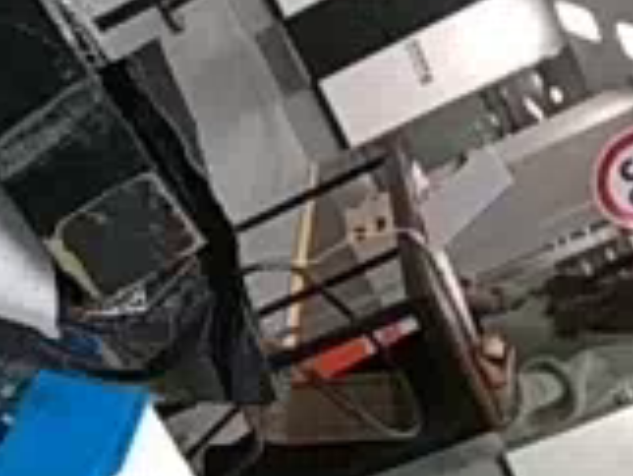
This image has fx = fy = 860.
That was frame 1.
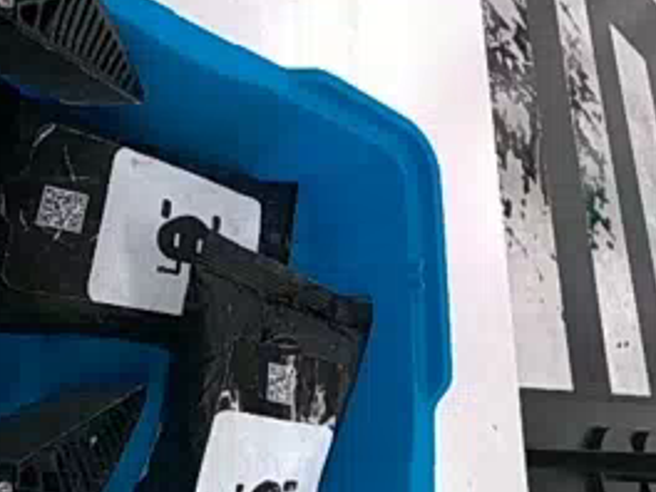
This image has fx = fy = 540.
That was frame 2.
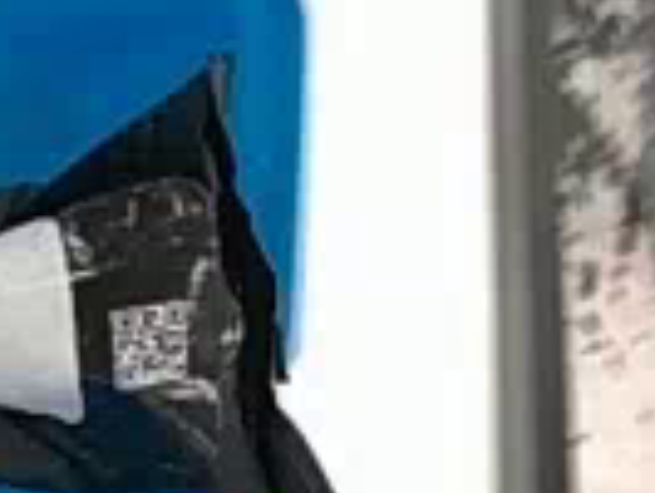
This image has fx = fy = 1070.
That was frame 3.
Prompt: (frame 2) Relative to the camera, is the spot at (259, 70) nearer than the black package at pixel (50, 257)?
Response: nope

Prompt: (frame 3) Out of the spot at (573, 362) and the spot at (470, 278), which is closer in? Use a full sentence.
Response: Of the spot at (470, 278) and the spot at (573, 362), the one nearer the lens is the spot at (470, 278).

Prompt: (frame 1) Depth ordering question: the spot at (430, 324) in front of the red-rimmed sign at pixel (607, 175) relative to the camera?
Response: yep

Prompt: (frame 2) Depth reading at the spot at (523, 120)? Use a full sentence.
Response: The distance from the camera to the spot at (523, 120) is 2.20 m.

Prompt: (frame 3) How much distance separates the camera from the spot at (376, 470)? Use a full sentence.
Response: The camera is separated from the spot at (376, 470) by 0.37 m.

